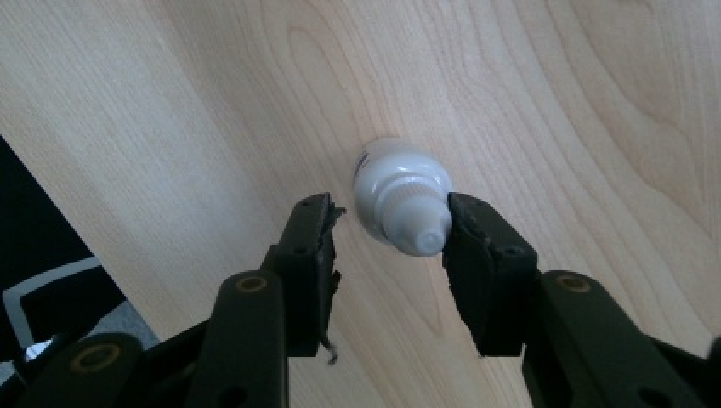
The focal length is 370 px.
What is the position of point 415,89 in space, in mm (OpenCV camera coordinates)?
(23, -46, 149)

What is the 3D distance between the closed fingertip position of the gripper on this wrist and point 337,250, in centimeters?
6.0

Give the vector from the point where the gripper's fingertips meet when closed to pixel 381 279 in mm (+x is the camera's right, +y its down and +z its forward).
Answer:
(1, 29, 59)

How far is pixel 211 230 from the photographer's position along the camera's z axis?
0.163 metres

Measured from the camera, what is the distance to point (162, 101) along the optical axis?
147 millimetres

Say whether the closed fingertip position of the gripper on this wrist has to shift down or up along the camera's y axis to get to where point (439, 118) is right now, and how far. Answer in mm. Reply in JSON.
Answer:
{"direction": "up", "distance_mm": 42}

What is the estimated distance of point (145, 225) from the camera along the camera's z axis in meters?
0.161

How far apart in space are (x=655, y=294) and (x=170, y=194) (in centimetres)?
23.2

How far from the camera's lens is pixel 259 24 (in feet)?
0.462

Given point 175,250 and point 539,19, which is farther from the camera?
point 175,250

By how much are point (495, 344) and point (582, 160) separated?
0.117 m

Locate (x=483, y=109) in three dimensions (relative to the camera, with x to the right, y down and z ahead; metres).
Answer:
(0.051, -0.039, 0.152)

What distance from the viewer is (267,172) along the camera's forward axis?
157 millimetres

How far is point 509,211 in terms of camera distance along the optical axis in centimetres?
16.5

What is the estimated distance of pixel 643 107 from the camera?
0.506ft

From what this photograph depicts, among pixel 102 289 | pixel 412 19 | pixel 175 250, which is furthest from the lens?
pixel 102 289

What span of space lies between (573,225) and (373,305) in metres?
0.099

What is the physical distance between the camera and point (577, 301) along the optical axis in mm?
64

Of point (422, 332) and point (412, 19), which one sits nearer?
point (412, 19)

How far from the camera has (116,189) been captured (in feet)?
0.514

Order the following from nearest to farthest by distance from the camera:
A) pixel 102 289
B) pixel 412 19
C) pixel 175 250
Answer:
pixel 412 19 → pixel 175 250 → pixel 102 289

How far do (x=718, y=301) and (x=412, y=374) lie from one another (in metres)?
0.155

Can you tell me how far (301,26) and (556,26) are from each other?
0.100m

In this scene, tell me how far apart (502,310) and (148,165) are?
0.481 feet

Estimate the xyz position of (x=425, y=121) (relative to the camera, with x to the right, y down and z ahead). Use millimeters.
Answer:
(27, -34, 153)

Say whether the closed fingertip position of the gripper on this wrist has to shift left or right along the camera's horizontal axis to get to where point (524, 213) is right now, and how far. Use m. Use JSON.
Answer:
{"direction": "right", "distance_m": 0.065}

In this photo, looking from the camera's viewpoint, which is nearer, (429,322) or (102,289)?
(429,322)
